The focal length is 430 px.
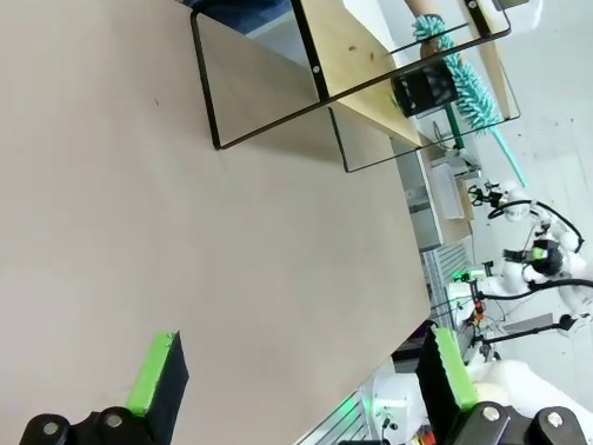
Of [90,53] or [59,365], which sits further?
[90,53]

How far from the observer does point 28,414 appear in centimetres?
23.9

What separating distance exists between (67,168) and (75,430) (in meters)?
0.290

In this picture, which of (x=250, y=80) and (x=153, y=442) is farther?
(x=250, y=80)

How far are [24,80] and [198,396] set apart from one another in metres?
0.333

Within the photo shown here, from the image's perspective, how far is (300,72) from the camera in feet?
2.578

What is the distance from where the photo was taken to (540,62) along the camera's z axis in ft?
9.645

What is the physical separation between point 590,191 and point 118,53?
11.571 ft

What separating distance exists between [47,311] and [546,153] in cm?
358.4

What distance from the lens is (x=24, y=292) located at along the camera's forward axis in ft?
0.875

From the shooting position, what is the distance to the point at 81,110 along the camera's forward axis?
348 mm

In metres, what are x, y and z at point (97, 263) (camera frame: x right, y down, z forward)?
(-0.167, 0.035, 0.330)

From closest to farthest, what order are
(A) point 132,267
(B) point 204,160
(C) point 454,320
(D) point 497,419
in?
(D) point 497,419 < (A) point 132,267 < (B) point 204,160 < (C) point 454,320

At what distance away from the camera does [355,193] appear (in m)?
0.863

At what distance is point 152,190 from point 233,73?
261 mm

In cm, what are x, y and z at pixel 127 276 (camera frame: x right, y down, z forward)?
(-14.9, 4.8, 35.5)

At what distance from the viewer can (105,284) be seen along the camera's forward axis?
33.2cm

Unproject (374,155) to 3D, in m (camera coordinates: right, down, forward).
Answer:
(0.193, -0.163, 1.031)

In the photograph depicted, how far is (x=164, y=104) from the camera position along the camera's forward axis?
0.447 m

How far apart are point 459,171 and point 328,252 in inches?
82.77

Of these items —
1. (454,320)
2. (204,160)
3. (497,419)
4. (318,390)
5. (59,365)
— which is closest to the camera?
(497,419)

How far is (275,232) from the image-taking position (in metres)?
0.579

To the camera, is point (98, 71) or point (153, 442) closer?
point (153, 442)
